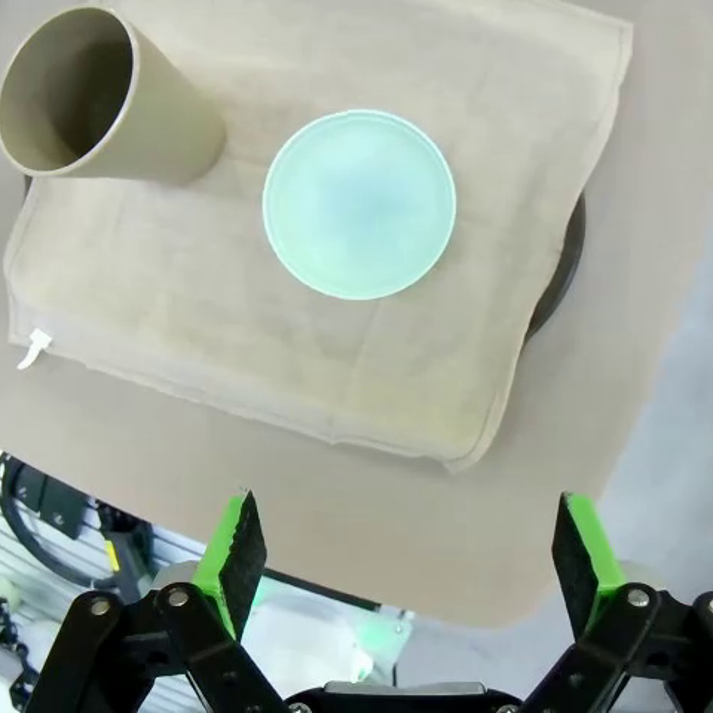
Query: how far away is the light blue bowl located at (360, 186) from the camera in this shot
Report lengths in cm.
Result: Looks like 33.6 centimetres.
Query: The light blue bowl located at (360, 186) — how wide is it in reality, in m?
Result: Close to 0.114 metres.
